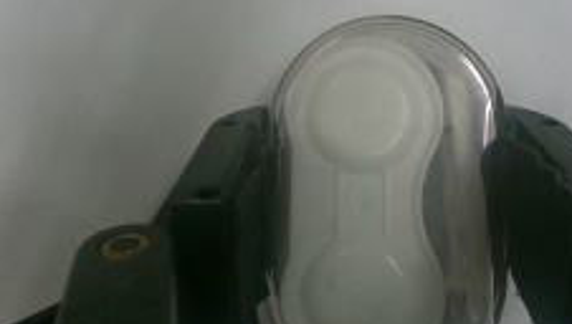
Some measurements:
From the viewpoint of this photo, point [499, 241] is 8.3 cm away.
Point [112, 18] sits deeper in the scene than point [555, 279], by 4.9 cm.
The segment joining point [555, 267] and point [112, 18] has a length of 9.8 cm.
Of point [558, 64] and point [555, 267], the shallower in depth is point [555, 267].
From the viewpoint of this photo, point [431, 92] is 8.1 cm away.
